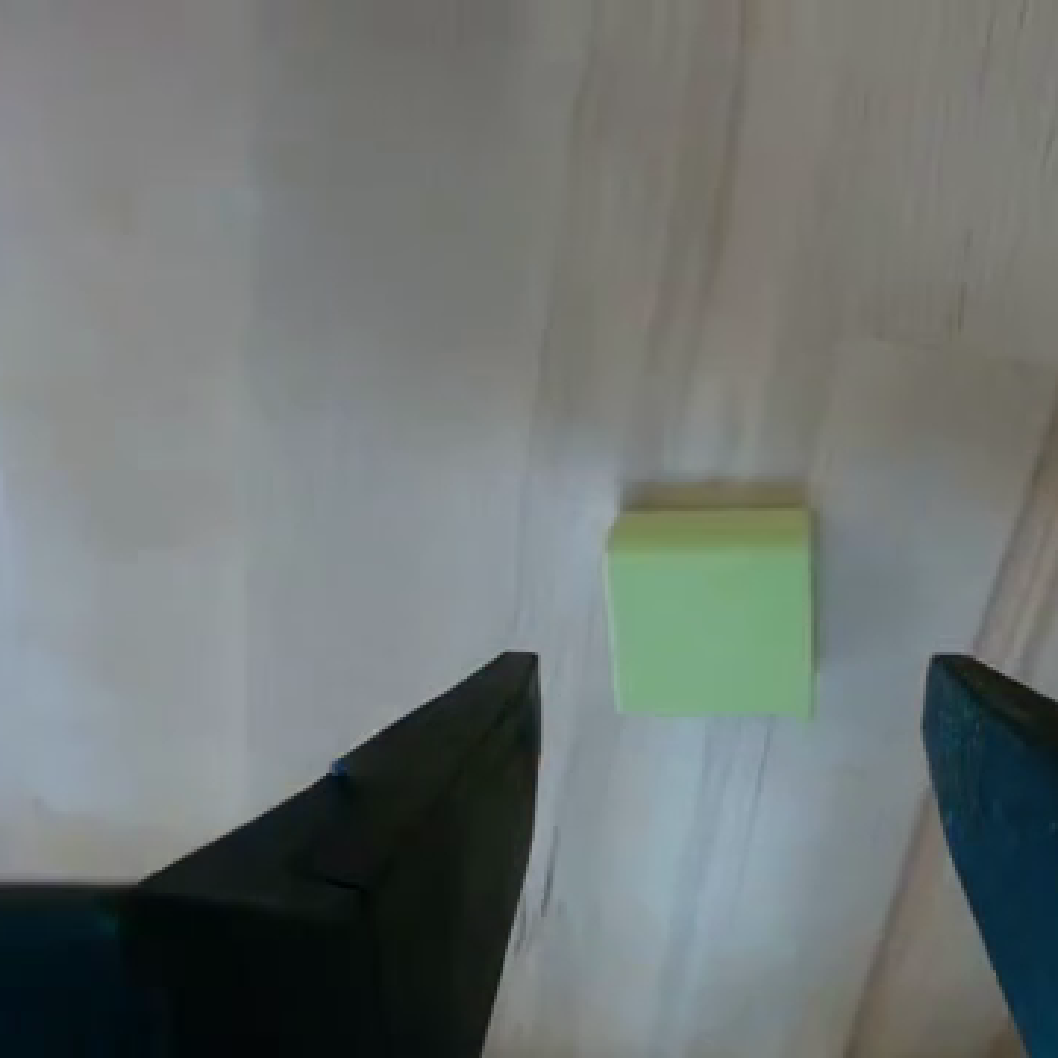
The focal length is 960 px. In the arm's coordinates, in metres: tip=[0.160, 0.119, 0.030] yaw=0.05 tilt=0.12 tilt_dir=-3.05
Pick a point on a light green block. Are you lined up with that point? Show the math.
Light green block: pixel (709, 568)
Where the gripper would land: (760, 590)
Offset right in the picture ≈ -0.008 m
Offset up in the picture ≈ 0.002 m
Picture right, in the arm's axes = (cos(yaw), sin(yaw)) = (cos(0.05), sin(0.05)) = (0.999, 0.050)
Picture up, in the arm's axes = (-sin(yaw), cos(yaw)) = (-0.050, 0.999)
Move = offset right × picture right + offset up × picture up = -0.008 × (0.999, 0.050) + 0.002 × (-0.050, 0.999) = (-0.008, 0.002) m
New position = tip + move = (0.160, 0.119) + (-0.008, 0.002) = (0.152, 0.121) m
Length of the move = √((-0.008)² + 0.002²) = 0.008 m
Lined up (within 0.02 m)? 0.008 < 0.02, so yes
